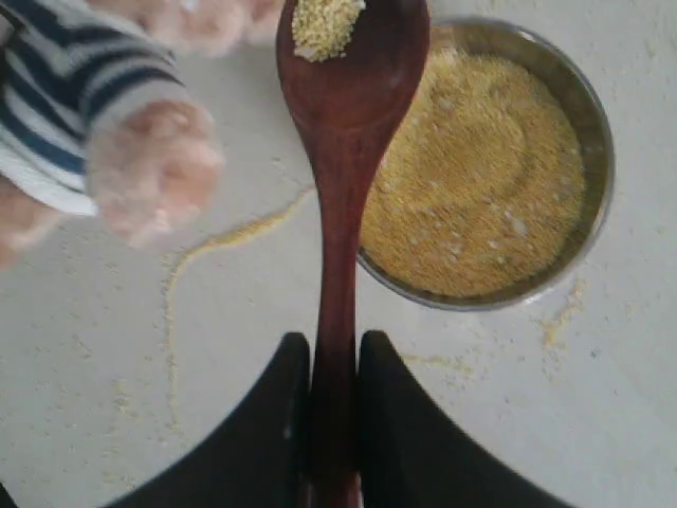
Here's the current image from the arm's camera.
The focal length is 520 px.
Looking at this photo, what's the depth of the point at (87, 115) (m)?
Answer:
around 0.202 m
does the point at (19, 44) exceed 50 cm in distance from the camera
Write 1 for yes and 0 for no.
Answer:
0
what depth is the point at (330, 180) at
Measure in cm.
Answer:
around 10.8 cm
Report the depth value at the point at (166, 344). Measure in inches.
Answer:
around 13.3 in
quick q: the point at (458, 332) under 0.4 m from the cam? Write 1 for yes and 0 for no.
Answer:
1
